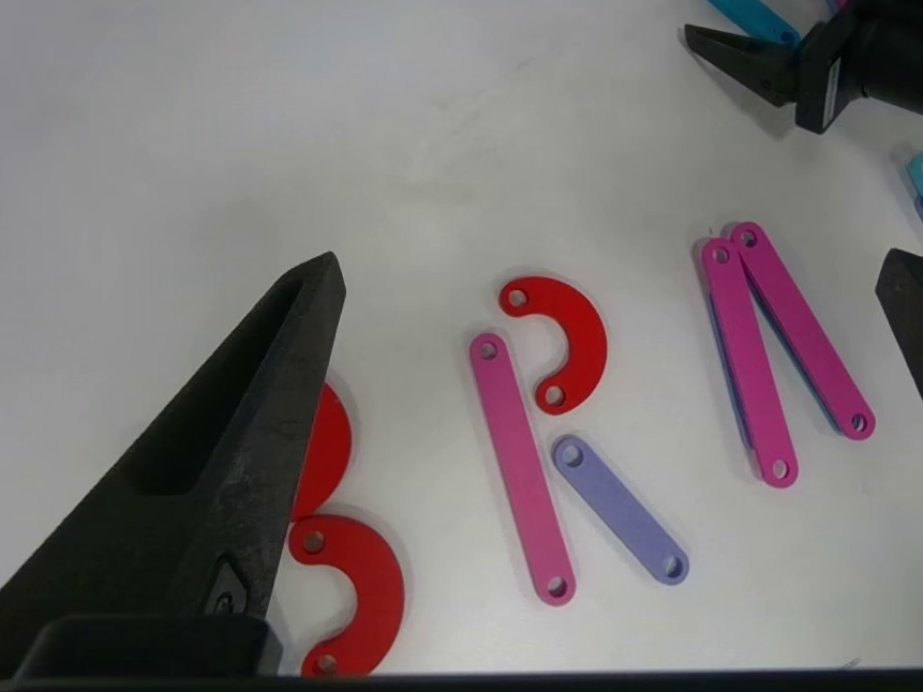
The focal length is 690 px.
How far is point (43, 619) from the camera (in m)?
0.061
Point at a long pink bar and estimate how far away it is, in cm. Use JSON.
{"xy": [800, 329], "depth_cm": 36.2}
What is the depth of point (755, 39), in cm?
37.3
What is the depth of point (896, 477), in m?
0.369
